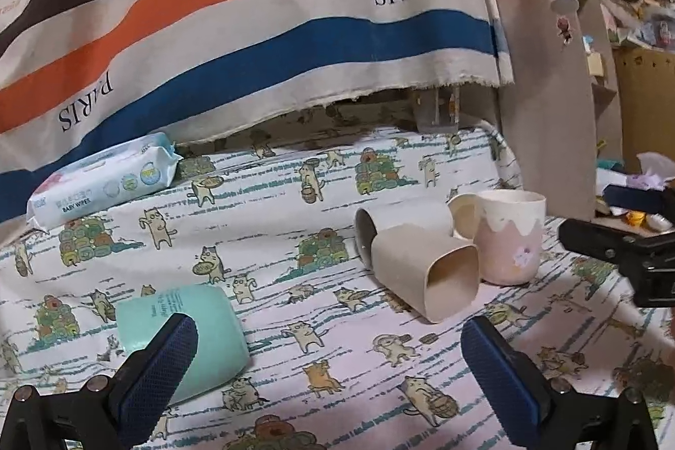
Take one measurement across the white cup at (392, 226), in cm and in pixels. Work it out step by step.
True span ≈ 13.0 cm
Edges: (356, 242), (445, 205)
Span in pixels = √((445 - 356)² + (242 - 205)²) = 96 px
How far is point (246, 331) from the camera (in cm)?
29.9
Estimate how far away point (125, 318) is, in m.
0.182
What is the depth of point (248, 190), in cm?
36.3
